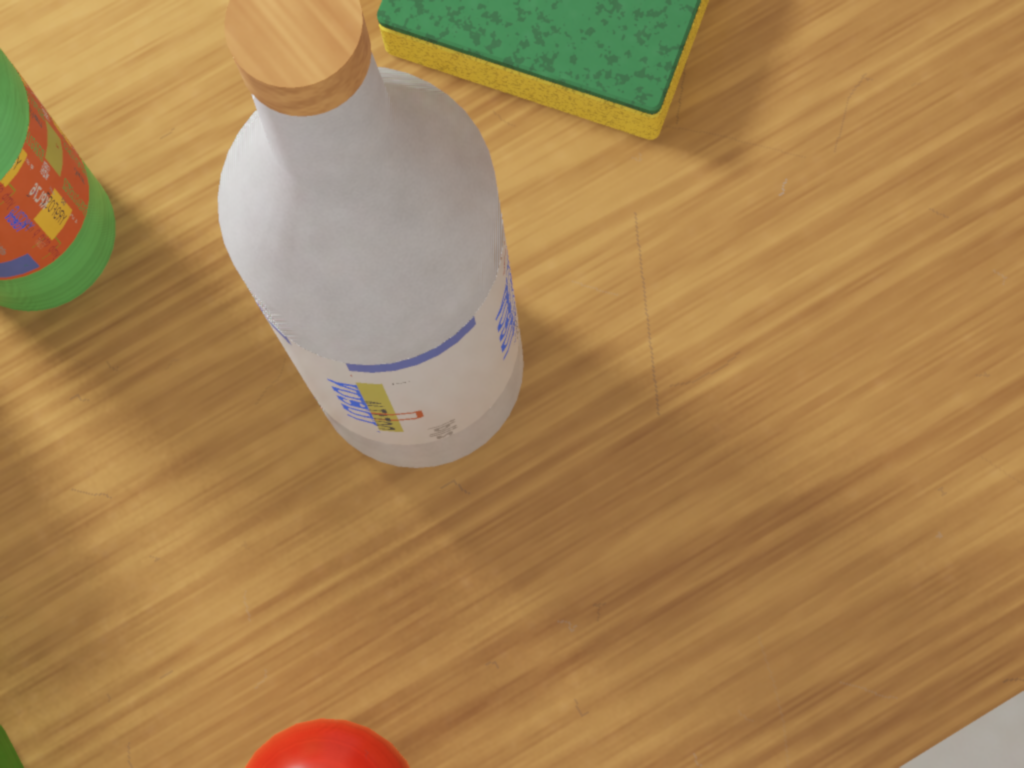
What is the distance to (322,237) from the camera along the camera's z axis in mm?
505

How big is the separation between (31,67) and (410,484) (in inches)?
8.57

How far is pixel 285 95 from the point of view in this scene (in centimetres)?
43.4

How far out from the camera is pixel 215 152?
2.452 ft

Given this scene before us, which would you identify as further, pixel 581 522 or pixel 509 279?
pixel 581 522

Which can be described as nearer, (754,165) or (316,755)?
(316,755)

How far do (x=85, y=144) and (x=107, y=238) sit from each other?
4.3 centimetres

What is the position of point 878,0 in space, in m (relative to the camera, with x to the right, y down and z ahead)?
(0.137, -0.143, 0.750)

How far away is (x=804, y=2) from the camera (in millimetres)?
751

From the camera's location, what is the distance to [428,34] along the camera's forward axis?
72.0 centimetres

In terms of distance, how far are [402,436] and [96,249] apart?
0.14 meters

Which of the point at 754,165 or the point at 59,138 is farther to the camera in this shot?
the point at 754,165

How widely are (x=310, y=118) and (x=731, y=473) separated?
303 mm

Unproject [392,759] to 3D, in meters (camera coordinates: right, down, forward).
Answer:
(-0.039, 0.122, 0.651)

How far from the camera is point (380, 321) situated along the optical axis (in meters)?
0.53

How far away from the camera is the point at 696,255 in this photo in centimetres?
73.0

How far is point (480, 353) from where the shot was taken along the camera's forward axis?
611 mm

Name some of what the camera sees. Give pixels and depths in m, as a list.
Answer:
- bottle (370, 235): 0.506 m
